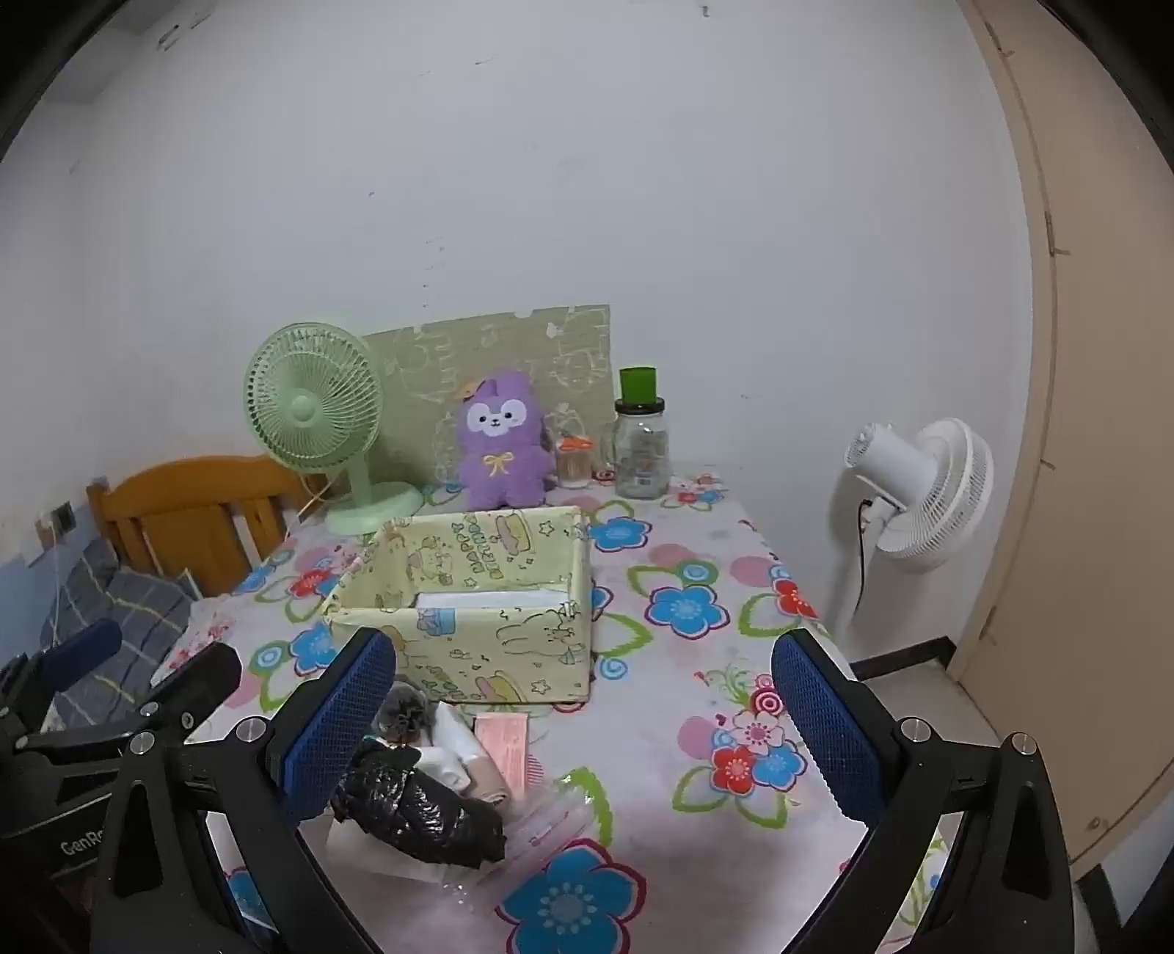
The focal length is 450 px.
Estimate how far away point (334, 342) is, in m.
0.491
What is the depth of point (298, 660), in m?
0.372
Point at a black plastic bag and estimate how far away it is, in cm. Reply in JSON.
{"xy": [401, 806], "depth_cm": 16.9}
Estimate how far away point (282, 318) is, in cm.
65.4
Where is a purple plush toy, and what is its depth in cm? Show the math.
Pixel: (499, 425)
Opposite edges: (459, 442), (540, 436)
Size in pixels = √((540 − 459)² + (442 − 436)²) = 81 px
Actual size ≈ 12.5 cm
Distance from the camera = focal length × actual size ÷ size in pixels = 450 × 12.5 ÷ 81 = 69.4 cm
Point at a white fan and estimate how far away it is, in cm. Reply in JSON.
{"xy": [931, 481], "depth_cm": 59.0}
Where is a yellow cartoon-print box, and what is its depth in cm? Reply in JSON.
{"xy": [478, 624], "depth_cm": 28.5}
